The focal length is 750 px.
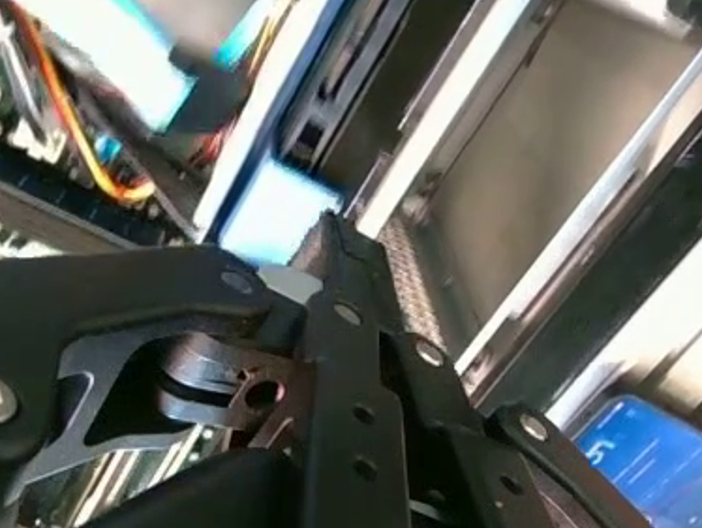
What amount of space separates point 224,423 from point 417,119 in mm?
99

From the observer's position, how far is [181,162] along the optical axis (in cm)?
26.9

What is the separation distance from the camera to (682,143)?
0.561ft

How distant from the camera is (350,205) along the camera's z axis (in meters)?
0.192

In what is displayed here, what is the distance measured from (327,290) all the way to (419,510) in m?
0.046

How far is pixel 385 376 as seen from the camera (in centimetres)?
12.3

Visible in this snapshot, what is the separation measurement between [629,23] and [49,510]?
0.366 m

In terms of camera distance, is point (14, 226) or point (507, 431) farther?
point (14, 226)

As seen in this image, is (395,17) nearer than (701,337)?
Yes

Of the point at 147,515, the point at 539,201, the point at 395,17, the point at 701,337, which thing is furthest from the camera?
the point at 701,337

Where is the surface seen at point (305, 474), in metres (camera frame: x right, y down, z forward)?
(-0.005, 0.022, 0.078)

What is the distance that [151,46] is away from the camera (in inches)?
4.58

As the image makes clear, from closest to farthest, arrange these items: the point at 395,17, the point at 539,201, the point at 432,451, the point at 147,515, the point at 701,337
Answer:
the point at 147,515 → the point at 432,451 → the point at 395,17 → the point at 539,201 → the point at 701,337

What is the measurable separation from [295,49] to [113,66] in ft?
0.231

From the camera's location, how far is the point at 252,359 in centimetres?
11.2

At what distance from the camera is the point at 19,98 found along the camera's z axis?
25.7cm

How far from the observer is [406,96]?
181 millimetres

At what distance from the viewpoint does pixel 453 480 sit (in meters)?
0.095

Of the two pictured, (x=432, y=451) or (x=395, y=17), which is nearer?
(x=432, y=451)

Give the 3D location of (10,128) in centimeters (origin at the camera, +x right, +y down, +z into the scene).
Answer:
(-14.3, -5.7, 30.5)

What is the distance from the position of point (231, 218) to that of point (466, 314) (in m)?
0.102

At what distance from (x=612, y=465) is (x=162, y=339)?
0.381 metres

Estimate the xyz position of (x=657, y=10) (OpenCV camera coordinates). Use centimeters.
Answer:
(6.8, -5.6, 17.4)
